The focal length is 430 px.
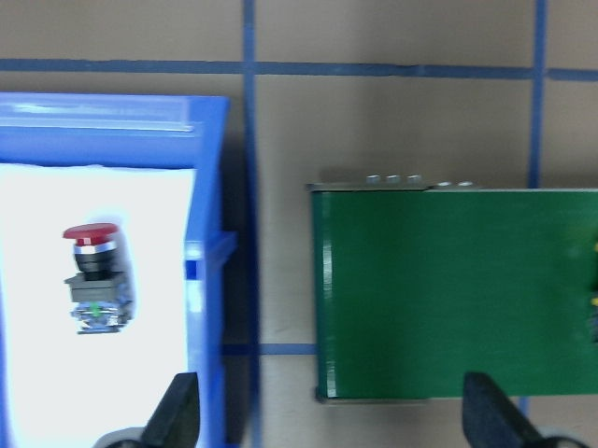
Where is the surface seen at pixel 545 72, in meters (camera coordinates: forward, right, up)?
(0.359, 0.203, 0.128)

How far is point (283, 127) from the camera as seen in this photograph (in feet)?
1.181

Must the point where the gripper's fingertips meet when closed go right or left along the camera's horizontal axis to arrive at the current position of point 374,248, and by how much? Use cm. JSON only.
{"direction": "right", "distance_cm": 3.8}

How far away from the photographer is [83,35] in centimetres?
34.9

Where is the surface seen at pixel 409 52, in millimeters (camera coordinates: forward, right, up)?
(356, 89, 142)

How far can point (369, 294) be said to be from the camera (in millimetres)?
306

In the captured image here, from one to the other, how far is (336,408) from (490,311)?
0.541 ft

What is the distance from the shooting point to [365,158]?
0.364 meters

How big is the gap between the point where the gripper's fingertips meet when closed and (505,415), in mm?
62

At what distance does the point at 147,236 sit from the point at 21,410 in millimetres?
177

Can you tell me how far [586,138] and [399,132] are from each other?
0.160m

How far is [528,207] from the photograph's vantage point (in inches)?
11.93

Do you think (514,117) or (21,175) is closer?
(21,175)

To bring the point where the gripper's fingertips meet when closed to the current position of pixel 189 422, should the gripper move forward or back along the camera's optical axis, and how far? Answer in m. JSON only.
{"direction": "back", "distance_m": 0.028}

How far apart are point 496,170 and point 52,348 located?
15.43 inches

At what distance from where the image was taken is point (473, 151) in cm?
36.5

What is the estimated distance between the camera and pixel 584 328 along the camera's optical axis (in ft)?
1.031

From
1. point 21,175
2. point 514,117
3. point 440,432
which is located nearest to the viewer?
point 21,175

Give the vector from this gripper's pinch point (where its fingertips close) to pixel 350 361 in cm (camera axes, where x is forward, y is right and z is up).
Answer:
(15.0, 2.3, -4.0)

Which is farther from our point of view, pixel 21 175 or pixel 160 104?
pixel 21 175

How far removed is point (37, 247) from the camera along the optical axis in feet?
1.103

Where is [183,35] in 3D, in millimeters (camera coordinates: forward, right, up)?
(351, -95, 155)

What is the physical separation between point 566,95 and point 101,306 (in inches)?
15.96

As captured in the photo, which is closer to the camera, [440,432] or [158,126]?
[158,126]

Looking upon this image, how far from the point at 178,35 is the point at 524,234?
1.004ft

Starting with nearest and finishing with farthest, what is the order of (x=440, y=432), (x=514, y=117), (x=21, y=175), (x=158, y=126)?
(x=158, y=126)
(x=21, y=175)
(x=514, y=117)
(x=440, y=432)

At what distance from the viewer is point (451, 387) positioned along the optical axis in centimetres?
31.4
